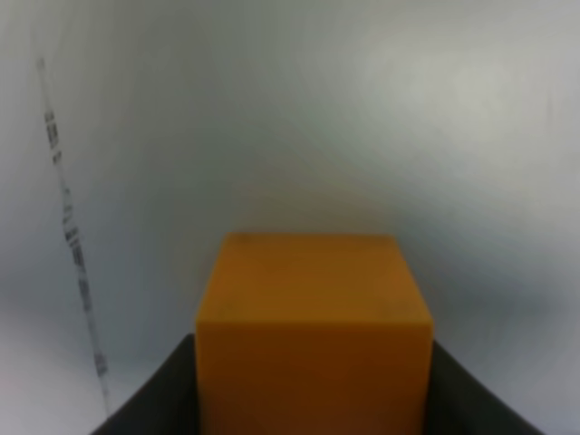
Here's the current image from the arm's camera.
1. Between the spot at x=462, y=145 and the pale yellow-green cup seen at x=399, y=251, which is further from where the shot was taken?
Can't see any pale yellow-green cup
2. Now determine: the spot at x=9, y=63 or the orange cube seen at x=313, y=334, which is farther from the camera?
The spot at x=9, y=63
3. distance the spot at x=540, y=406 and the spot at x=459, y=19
9.9 cm
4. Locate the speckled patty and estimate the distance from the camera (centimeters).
Can't see any speckled patty
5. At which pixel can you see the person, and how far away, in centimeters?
No person visible
